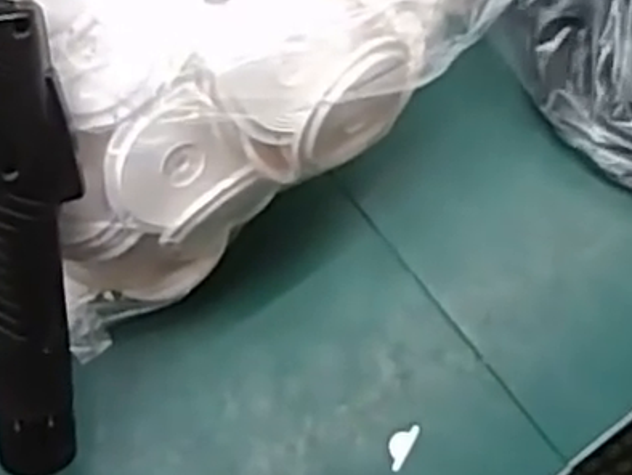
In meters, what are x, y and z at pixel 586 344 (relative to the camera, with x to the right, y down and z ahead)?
(0.139, 0.054, 0.538)

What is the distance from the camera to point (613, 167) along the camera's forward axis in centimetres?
57.1

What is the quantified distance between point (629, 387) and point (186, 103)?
0.929 ft

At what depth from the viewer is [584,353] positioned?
0.536 m

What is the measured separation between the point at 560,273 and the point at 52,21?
0.305m

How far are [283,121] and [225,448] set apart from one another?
6.88 inches

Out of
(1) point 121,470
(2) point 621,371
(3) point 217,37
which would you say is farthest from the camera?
(2) point 621,371

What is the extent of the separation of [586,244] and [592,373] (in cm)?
7.0

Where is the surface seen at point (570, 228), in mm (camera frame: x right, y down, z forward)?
(138, -6, 560)

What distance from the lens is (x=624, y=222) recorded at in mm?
565

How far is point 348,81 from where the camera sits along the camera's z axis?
0.404 meters

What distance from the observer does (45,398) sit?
41.4cm

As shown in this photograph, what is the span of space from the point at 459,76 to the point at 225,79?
0.723ft

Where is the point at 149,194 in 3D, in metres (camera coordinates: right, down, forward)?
(-0.070, -0.018, 0.420)

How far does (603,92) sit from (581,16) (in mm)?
44

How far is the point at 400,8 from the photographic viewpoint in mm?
470

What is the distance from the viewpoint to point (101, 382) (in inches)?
19.78

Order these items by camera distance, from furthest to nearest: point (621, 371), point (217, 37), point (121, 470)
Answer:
point (621, 371) → point (121, 470) → point (217, 37)

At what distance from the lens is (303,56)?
0.401 m

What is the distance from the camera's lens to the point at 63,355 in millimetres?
418

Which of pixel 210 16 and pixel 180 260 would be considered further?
pixel 180 260

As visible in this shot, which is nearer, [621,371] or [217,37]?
[217,37]

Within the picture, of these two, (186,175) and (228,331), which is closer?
(186,175)
